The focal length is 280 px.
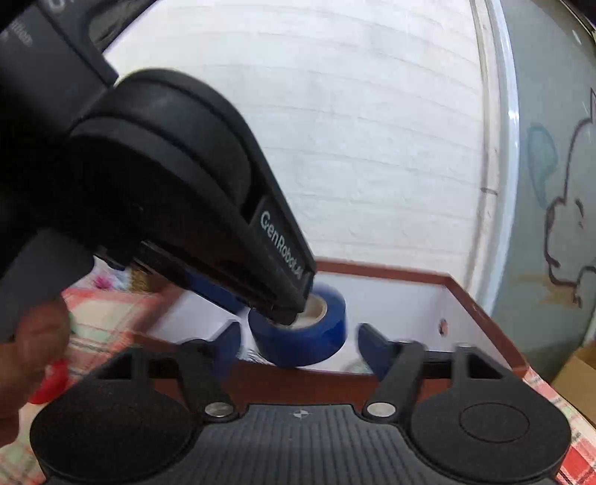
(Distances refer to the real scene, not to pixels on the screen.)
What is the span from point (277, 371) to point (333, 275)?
0.19 metres

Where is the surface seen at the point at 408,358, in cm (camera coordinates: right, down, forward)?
(3.4, 3.1, 8.1)

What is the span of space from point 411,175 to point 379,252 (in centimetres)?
15.8

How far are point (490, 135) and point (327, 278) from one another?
0.49 meters

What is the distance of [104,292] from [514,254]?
861 mm

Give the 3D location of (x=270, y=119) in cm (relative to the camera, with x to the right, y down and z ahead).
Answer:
(-5.4, -23.4, 41.3)

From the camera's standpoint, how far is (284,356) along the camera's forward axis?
0.13 meters

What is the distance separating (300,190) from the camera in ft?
1.48

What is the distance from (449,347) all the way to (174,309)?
282 mm

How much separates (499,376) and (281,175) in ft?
1.40

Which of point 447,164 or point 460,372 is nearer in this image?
point 460,372

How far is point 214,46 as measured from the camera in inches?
14.24

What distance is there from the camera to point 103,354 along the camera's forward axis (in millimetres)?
248

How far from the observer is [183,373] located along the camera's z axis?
0.07 metres

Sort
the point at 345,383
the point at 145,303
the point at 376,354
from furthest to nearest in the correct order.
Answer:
the point at 145,303 > the point at 345,383 > the point at 376,354

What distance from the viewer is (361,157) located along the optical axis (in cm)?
44.8

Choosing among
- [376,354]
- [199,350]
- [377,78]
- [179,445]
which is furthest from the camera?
[377,78]

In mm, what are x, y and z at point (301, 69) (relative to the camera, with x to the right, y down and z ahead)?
(-3, -331, 394)

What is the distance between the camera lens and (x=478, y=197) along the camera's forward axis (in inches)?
19.41

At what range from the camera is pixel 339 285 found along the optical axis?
31.7cm

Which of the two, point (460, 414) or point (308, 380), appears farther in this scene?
point (308, 380)

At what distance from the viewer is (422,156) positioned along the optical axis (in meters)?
0.46

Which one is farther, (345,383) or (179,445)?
(345,383)
